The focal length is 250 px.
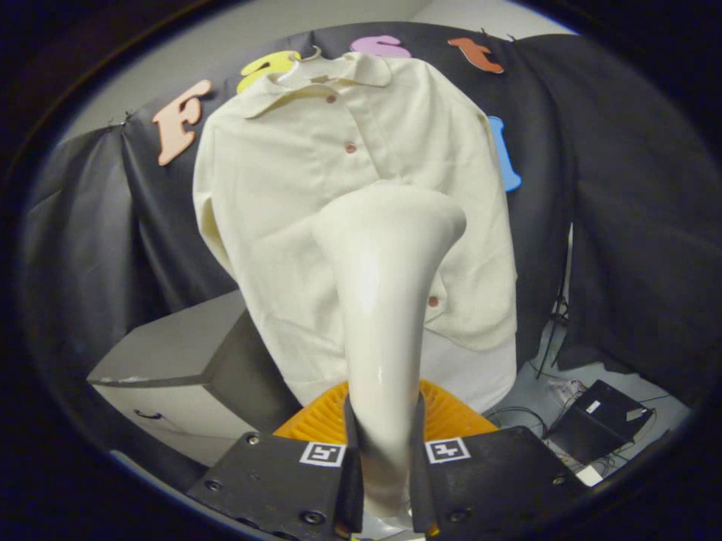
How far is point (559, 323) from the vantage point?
96.0 cm

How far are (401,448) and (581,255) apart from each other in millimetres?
994

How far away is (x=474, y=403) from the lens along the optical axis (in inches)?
14.82

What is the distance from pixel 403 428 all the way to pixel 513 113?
95.7 centimetres

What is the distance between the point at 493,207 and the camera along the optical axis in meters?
0.29

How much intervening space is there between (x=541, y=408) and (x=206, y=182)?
5.131 ft

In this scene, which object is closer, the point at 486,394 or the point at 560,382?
the point at 486,394

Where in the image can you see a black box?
[596,424]

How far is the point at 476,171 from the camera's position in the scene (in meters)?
0.28

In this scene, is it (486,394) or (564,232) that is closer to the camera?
(486,394)

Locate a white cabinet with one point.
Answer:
(171, 360)

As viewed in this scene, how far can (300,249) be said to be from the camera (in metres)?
0.29

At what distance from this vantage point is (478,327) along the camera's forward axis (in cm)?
33.0

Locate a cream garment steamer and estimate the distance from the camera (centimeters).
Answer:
(386, 285), 11.1 centimeters

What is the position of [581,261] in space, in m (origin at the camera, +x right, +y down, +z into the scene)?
(0.830, -0.054, 0.655)

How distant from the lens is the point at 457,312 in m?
0.32

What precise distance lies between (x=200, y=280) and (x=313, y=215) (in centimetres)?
63.9

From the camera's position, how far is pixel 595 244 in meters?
0.59

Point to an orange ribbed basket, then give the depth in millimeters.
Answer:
(452, 414), 87 millimeters

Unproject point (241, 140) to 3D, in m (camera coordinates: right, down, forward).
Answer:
(-0.168, -0.202, 0.261)

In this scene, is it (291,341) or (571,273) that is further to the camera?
(571,273)

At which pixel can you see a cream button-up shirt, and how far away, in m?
[291,188], 0.278 m
